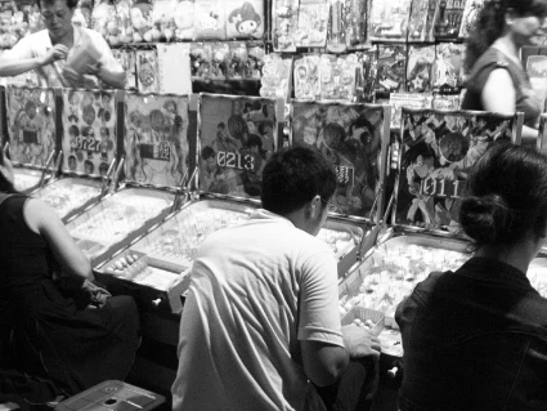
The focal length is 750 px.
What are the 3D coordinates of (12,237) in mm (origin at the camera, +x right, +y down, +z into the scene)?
(-961, 116, 2691)

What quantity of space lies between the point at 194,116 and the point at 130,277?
0.84 meters

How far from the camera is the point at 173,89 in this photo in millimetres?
5839

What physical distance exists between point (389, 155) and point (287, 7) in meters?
2.49

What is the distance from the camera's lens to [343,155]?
3.13m

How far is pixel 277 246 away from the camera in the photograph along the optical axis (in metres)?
2.09

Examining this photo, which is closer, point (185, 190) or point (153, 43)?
point (185, 190)

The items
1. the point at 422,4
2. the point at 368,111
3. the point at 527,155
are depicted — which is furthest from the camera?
the point at 422,4

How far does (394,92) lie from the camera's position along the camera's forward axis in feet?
16.2

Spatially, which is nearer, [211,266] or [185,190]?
[211,266]

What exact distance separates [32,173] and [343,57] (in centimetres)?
220

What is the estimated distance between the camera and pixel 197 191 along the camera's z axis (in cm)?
356

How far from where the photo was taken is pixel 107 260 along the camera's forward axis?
10.8 feet

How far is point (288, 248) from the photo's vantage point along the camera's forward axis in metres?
2.08

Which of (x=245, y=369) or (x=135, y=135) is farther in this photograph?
(x=135, y=135)

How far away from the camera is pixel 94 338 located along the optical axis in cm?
285

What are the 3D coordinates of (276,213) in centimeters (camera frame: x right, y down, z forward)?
(1, 2, 221)

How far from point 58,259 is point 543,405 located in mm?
1867

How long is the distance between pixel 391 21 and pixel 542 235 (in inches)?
134

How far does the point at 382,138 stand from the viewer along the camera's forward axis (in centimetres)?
304

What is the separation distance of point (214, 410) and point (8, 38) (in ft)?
18.3

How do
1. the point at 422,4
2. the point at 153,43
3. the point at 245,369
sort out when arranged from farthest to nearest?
the point at 153,43 → the point at 422,4 → the point at 245,369

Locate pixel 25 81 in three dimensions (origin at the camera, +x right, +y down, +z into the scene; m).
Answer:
(-2.12, -1.06, 6.33)
